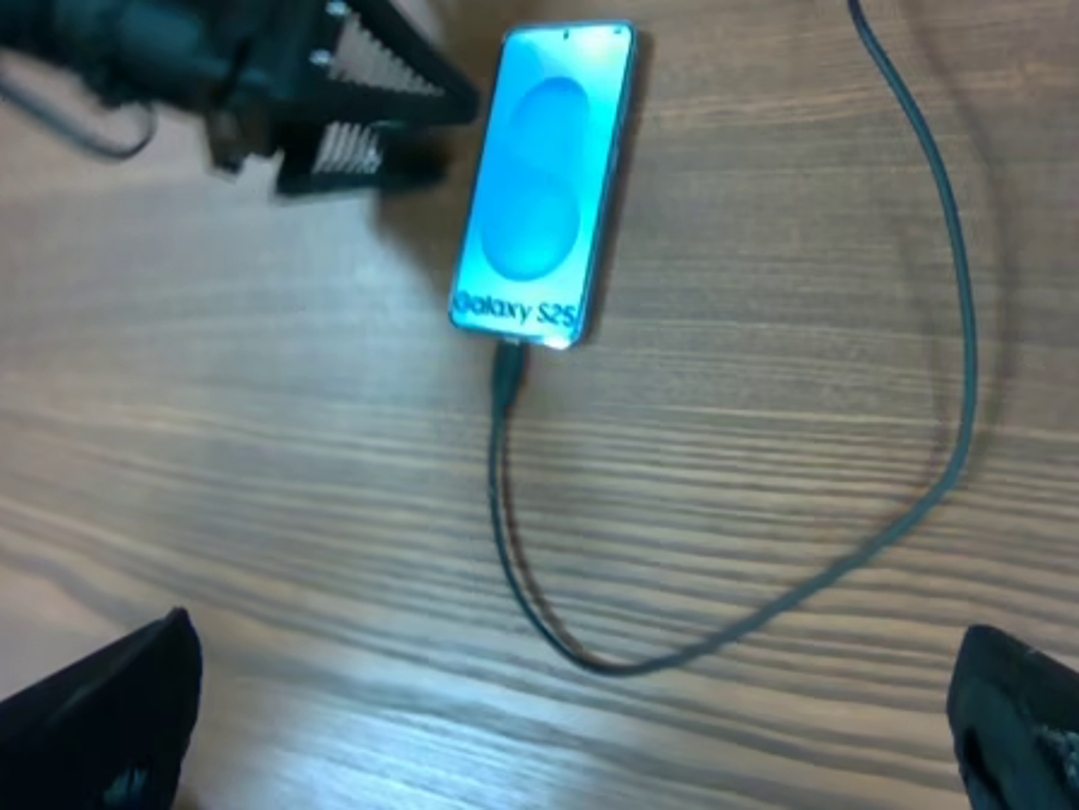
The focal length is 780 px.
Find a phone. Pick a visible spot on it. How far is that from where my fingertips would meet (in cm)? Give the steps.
Where the fingertips would meet: at (573, 661), depth ≈ 9.5 cm
Phone: at (521, 295), depth ≈ 35.3 cm
Forward = object depth - fingertip depth = 35.3 - 9.5 = 25.8 cm
Right of the fingertips ≈ -2.4 cm
Down from the fingertips ≈ -7.0 cm
Total distance = √(forward² + right² + down²) = √(25.8² + (-2.4)² + (-7.0)²) = 26.8 cm
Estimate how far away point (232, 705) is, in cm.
40.3
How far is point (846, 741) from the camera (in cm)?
28.2
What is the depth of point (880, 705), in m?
0.279
